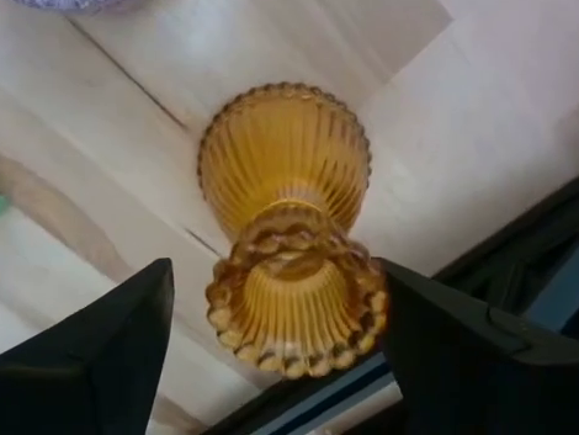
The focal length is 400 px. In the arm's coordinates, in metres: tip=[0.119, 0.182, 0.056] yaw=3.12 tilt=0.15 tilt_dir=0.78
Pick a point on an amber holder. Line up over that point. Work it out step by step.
Amber holder: pixel (296, 288)
Going straight down, the gripper lands at: (280, 280)
Offset right in the image ≈ 0.004 m
Offset up in the image ≈ 0.008 m
Image right, in the arm's axes = (cos(yaw), sin(yaw)) = (cos(3.12), sin(3.12)) = (-1.000, 0.022)
Image up, in the arm's axes = (-sin(yaw), cos(yaw)) = (-0.022, -1.000)
Move = offset right × image right + offset up × image up = 0.004 × (-1.000, 0.022) + 0.008 × (-0.022, -1.000) = (-0.004, -0.008) m
New position = tip + move = (0.119, 0.182) + (-0.004, -0.008) = (0.115, 0.174) m
Length of the move = √((-0.004)² + (-0.008)²) = 0.009 m
Lined up before the move (within 0.02 m)? 0.009 < 0.02, so yes
